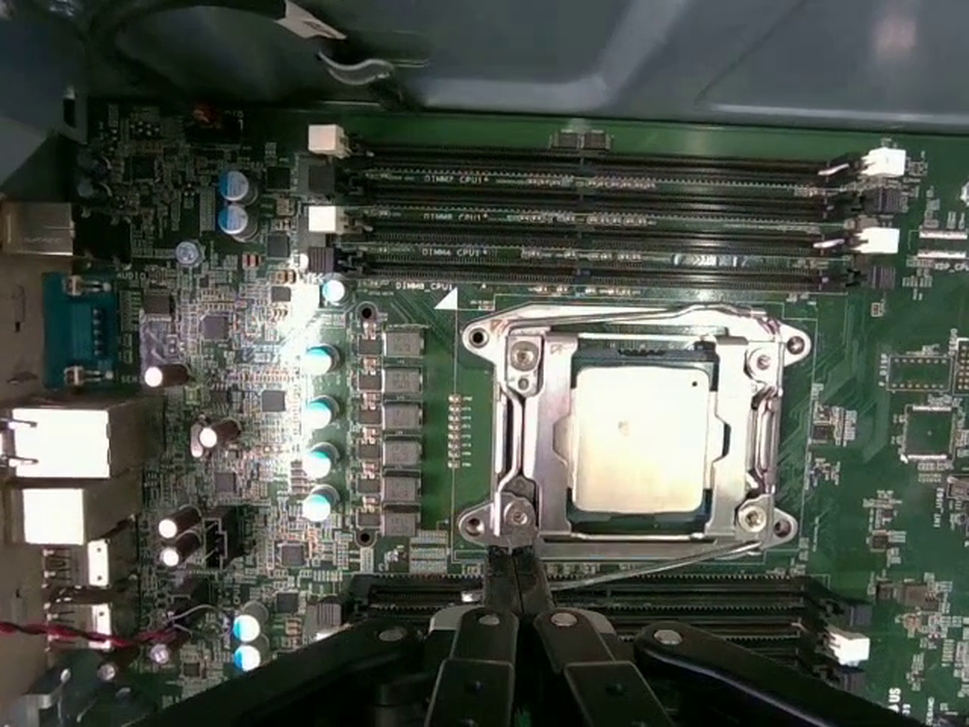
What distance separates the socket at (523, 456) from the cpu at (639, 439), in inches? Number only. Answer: 1.3
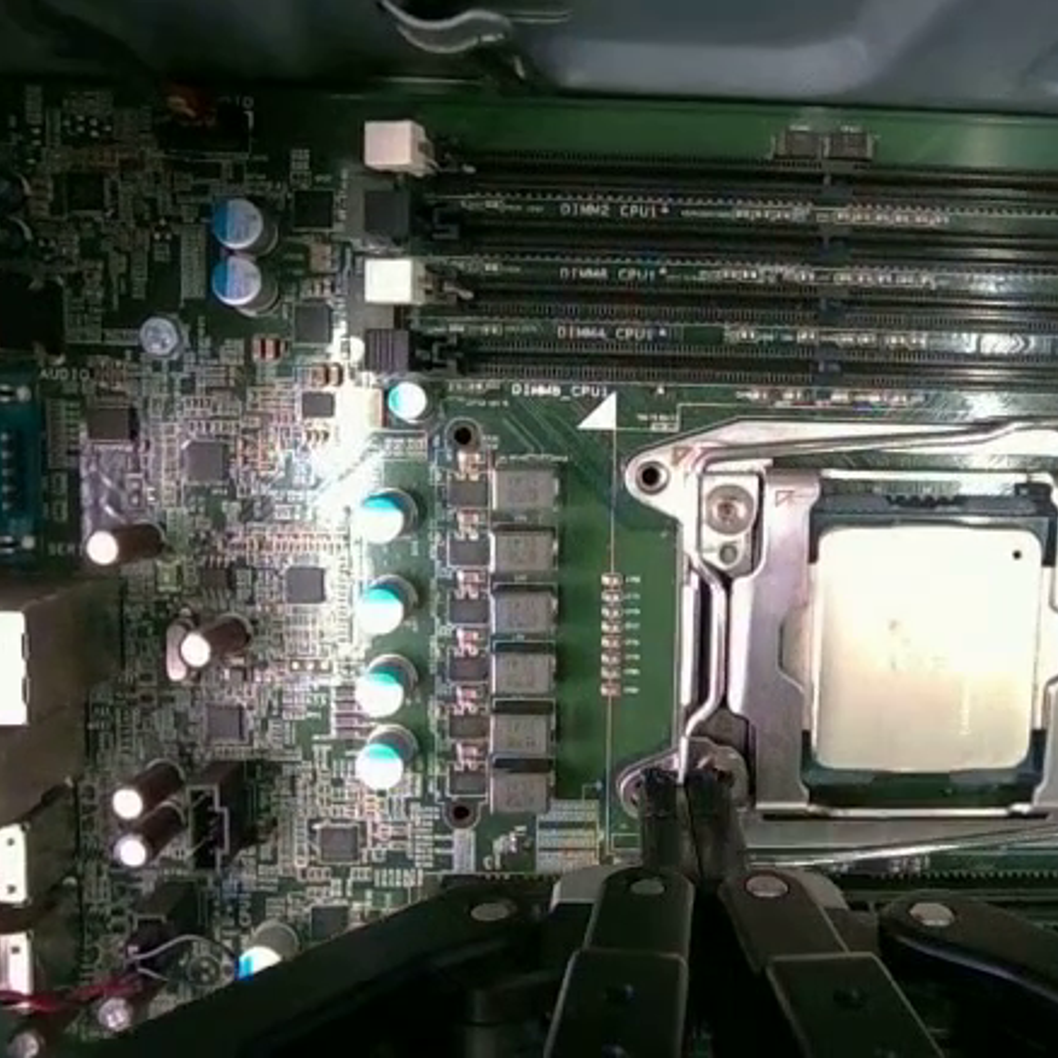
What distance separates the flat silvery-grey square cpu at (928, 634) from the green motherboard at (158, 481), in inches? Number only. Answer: 5.3
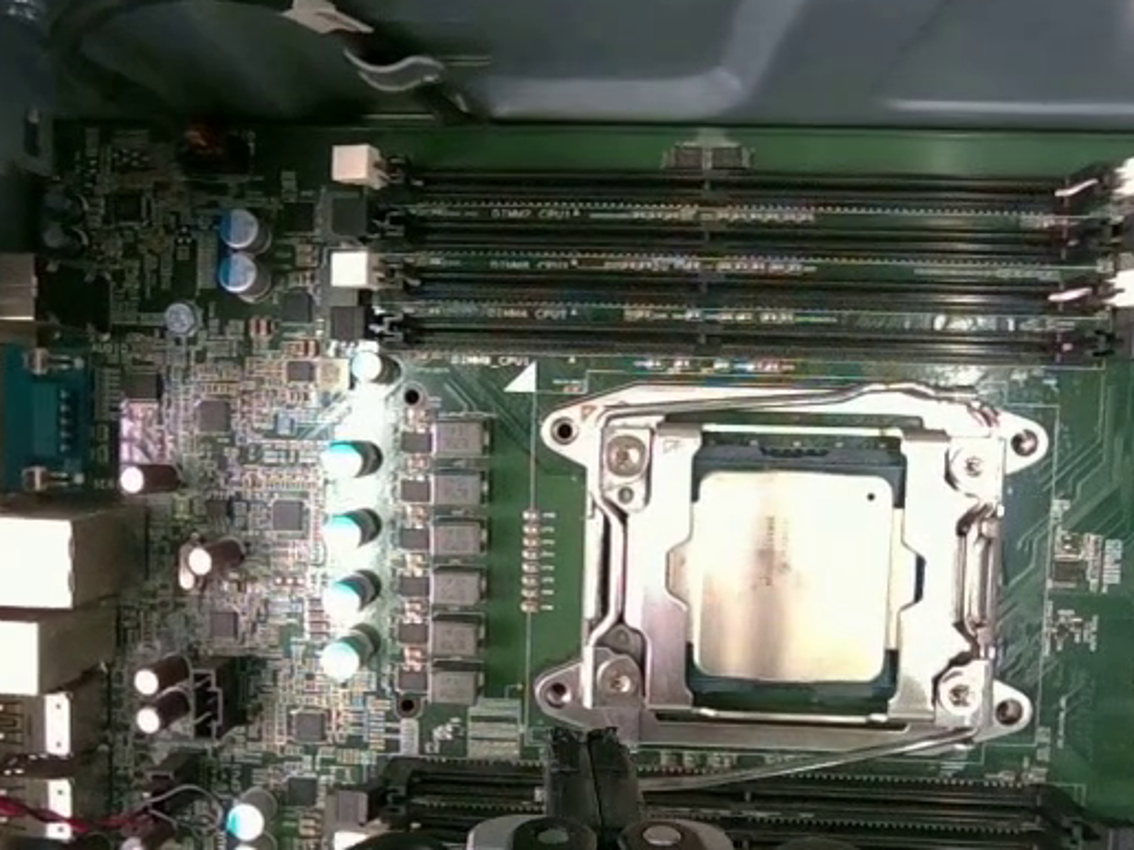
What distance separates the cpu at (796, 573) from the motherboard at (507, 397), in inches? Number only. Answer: 2.7
